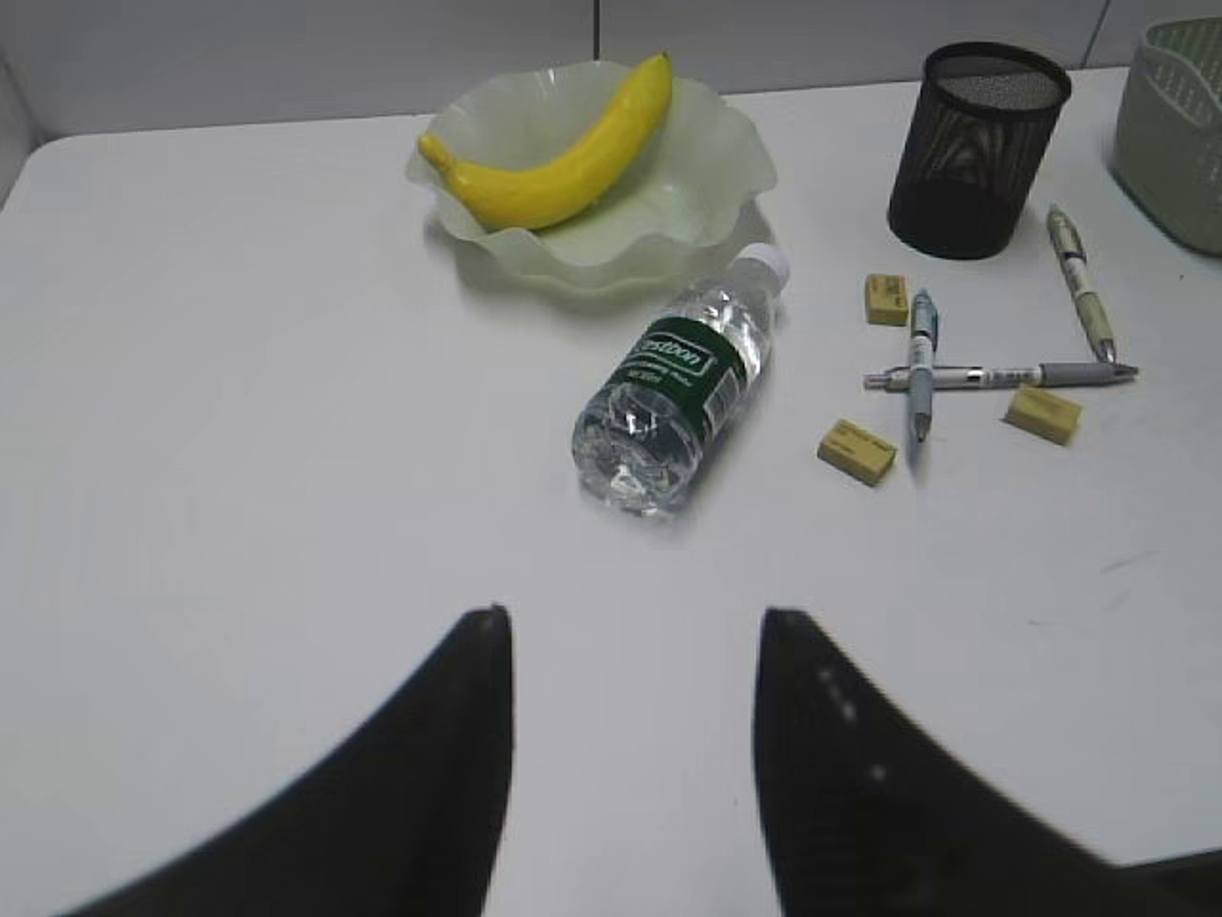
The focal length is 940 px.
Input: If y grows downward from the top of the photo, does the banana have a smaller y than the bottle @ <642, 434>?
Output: Yes
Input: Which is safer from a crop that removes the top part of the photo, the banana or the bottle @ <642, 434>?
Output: The bottle
